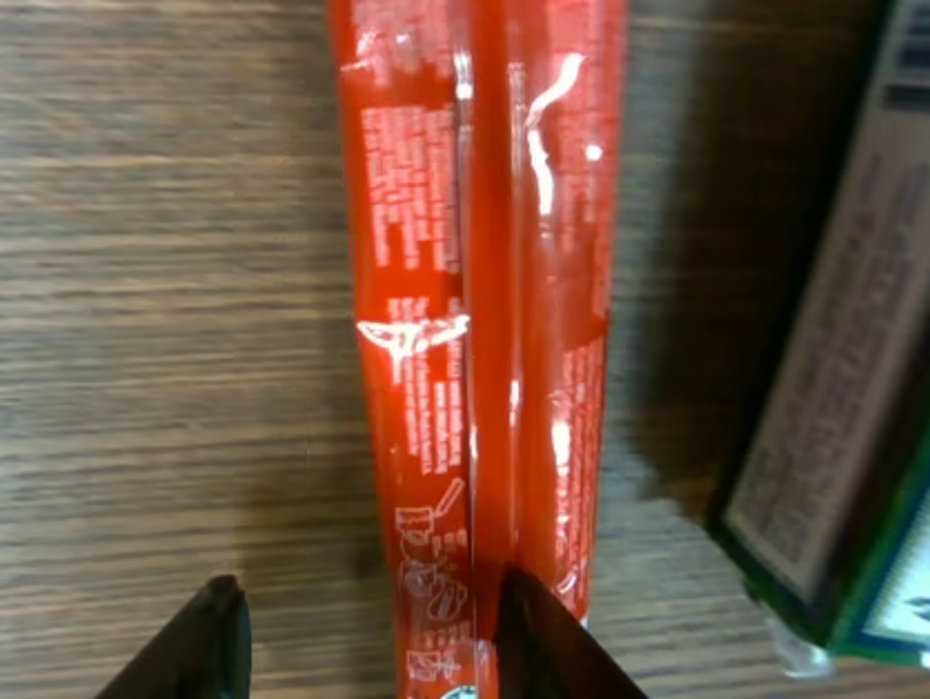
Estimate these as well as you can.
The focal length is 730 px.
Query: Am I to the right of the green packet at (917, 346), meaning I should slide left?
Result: no
